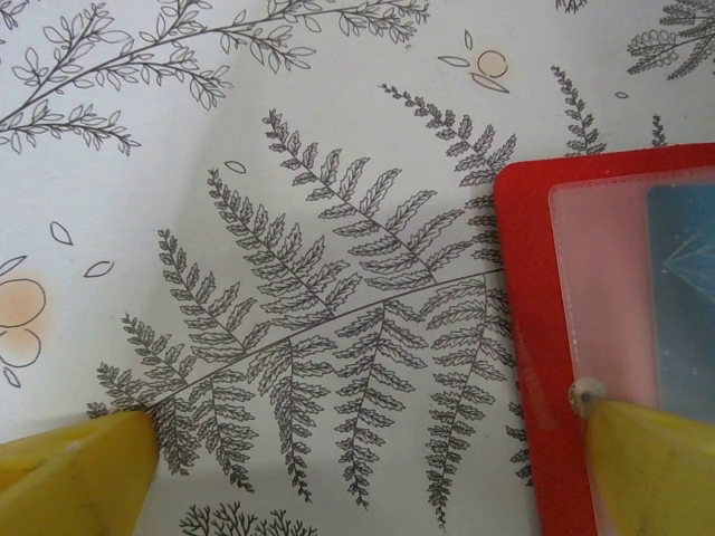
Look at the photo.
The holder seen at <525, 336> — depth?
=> The holder seen at <525, 336> sits about 98 millimetres away.
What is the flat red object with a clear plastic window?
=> A card holder
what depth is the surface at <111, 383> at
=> About 97 millimetres from the camera.
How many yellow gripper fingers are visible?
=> Two
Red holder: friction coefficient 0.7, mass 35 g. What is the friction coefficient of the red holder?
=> 0.7
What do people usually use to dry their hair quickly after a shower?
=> A hair dryer
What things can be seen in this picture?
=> Leaf-patterned surface, red holder with clear window, blue card, yellow gripper fingers
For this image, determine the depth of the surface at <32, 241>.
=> The camera is 99 millimetres from the surface at <32, 241>.
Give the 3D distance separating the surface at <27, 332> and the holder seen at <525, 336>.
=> Roughly 112 millimetres.
